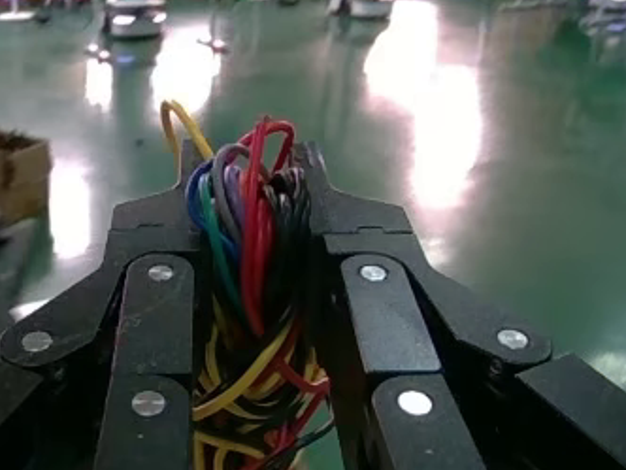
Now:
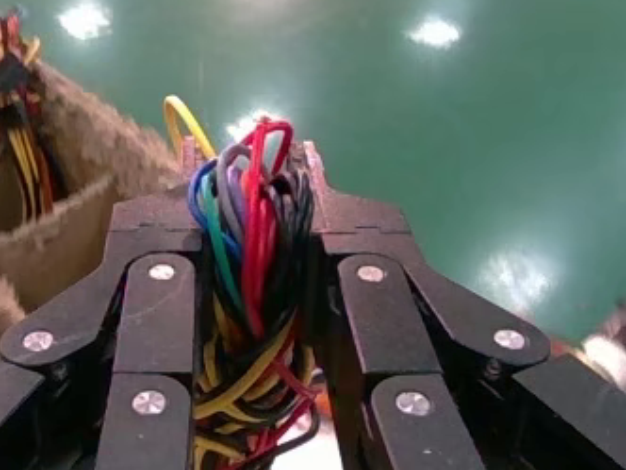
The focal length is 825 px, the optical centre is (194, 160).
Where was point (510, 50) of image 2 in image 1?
out of view
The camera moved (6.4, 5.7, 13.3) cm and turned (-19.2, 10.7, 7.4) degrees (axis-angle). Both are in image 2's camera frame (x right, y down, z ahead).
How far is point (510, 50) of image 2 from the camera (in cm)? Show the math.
Match in image 1: out of view, so can't triangulate
Depth ≈ 241.0 cm
